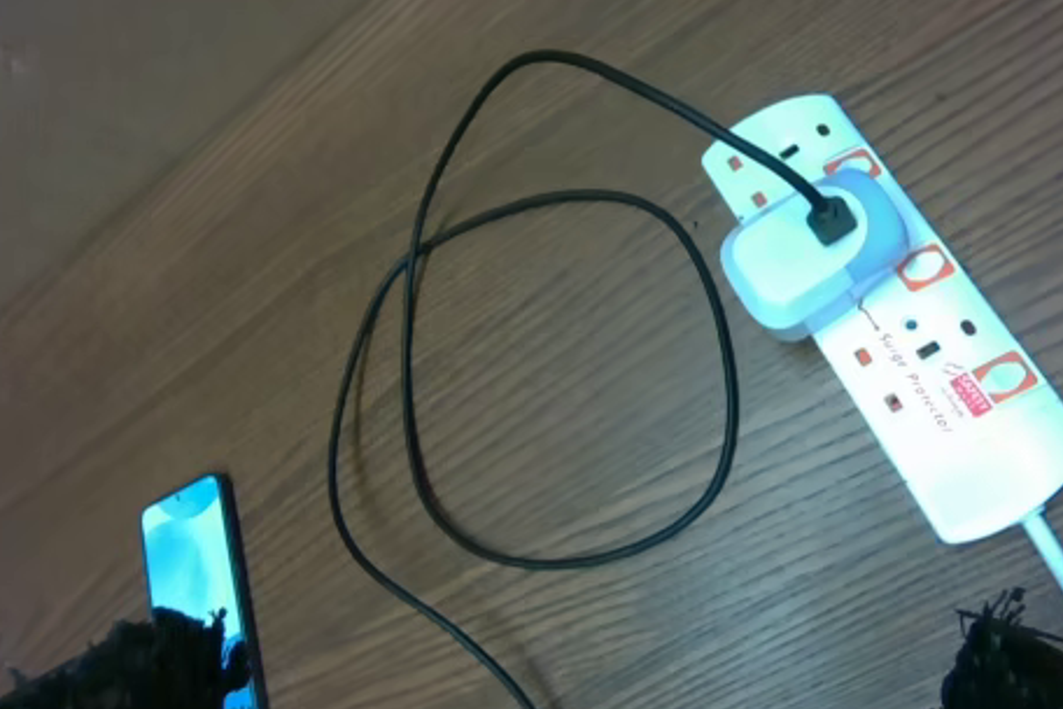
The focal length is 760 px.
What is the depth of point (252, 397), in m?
0.482
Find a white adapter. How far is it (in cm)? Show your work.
Location: (984, 439)
Endpoints: (889, 452), (1022, 350)
Span in pixels = √((1022 − 889)² + (452 − 350)²) = 168 px
Real span ≈ 6.4 cm
Depth = focal length × real span ÷ span in pixels = 760 × 6.4 ÷ 168 = 29.0 cm
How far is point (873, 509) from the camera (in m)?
0.322
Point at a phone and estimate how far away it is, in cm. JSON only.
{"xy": [192, 535], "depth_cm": 46.9}
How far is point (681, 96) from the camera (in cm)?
39.7
